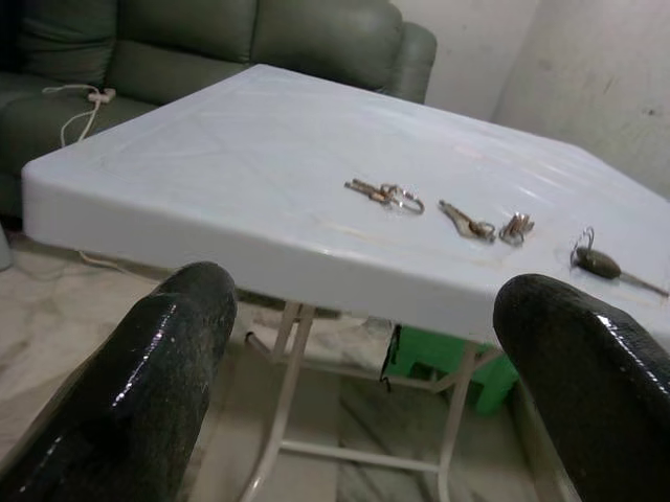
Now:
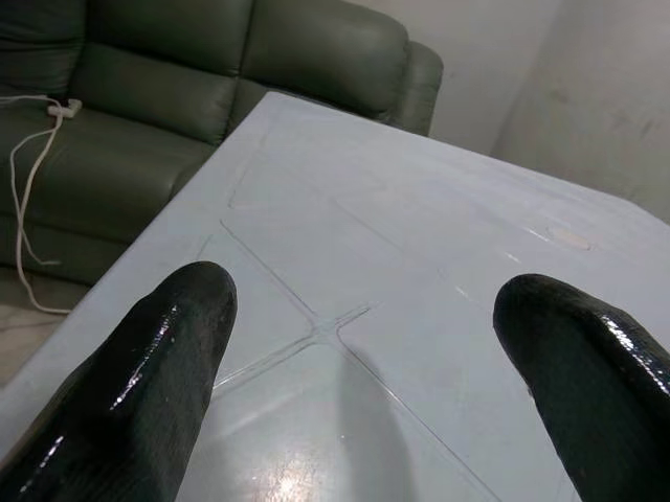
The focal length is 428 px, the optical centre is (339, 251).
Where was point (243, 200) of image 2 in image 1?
[208, 114]
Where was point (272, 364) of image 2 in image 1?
[197, 163]
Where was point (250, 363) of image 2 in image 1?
[185, 161]
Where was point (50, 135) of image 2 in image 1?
[91, 115]
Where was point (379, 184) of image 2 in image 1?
[322, 117]
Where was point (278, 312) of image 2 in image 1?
[209, 151]
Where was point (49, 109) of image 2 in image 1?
[89, 96]
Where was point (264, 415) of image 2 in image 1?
[186, 173]
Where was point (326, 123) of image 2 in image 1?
[300, 85]
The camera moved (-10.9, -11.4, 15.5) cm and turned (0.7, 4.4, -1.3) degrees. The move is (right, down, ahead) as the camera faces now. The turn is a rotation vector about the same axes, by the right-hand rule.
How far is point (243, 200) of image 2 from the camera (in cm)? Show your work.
Same point in image 1: (208, 114)
Lens distortion: small
Without the rotation = (208, 114) rotated by (-0.7, -4.4, 1.3) degrees = (175, 113)
Parallax in y = 113 - 200 = -87 px
Pixels from centre = 113 - 251 = -138 px
Depth = (focal length · move down - pixels from centre · move ahead) / parallax = (428 · (-11.4) - (-138) · 15.5) / (-87) = (-4879.2 - (-2139)) / (-87) = -2740.2 / (-87) = 31.5 cm
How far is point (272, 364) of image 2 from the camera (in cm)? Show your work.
Same point in image 1: (197, 163)
Lens distortion: small
Without the rotation = (197, 163) rotated by (-0.7, -4.4, 1.3) degrees = (162, 162)
Parallax in y = 162 - 364 = -202 px
Pixels from centre = 162 - 251 = -89 px
Depth = (focal length · move down - pixels from centre · move ahead) / parallax = (428 · (-11.4) - (-89) · 15.5) / (-202) = (-4879.2 - (-1379.5)) / (-202) = -3499.7 / (-202) = 17.3 cm
